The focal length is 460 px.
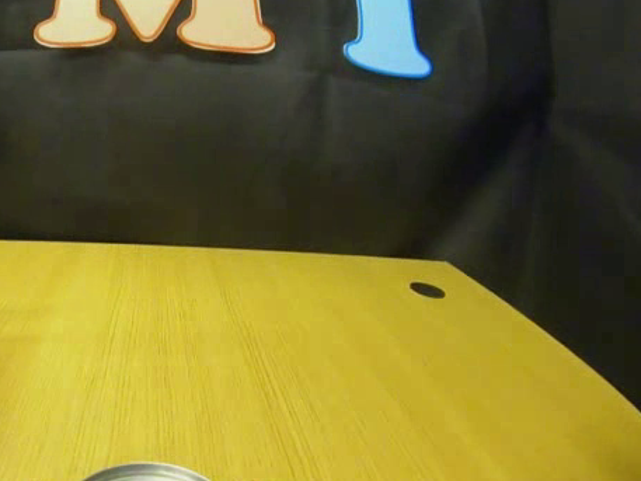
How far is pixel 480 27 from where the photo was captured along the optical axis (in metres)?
0.709

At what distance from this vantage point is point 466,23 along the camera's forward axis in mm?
703

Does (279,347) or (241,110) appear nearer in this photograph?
(279,347)

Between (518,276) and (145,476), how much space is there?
0.780 m

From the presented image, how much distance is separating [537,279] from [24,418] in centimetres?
80.0

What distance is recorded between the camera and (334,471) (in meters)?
0.266

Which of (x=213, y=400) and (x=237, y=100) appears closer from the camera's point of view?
(x=213, y=400)

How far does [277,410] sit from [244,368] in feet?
0.209

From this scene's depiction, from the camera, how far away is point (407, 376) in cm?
41.4

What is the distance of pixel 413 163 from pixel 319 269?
275mm

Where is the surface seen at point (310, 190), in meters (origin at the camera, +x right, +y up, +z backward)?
(-0.013, 0.091, -0.722)

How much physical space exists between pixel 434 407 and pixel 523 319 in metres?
0.348

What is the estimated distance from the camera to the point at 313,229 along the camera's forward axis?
2.467 feet

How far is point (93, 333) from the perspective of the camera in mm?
367

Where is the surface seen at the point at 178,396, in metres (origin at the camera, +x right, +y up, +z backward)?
(-0.103, -0.135, -0.309)

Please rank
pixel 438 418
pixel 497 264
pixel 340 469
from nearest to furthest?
1. pixel 340 469
2. pixel 438 418
3. pixel 497 264

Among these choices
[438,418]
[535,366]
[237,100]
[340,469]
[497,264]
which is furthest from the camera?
[497,264]

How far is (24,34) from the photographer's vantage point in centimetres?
47.5

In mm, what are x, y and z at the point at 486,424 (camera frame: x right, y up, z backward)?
(164, -172, -358)

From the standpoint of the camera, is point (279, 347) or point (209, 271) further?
point (209, 271)

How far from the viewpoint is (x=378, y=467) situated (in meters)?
0.280

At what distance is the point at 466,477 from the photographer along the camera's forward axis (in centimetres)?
28.4

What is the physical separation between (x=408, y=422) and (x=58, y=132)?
1.974ft
